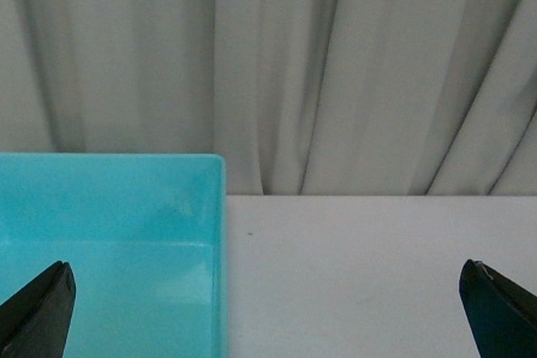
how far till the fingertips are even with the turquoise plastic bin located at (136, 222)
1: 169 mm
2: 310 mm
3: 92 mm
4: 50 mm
2: 310 mm
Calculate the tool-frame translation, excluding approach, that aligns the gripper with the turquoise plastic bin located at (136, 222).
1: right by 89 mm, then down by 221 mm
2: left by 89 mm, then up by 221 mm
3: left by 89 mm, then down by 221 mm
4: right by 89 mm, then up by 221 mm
3: left by 89 mm, then down by 221 mm
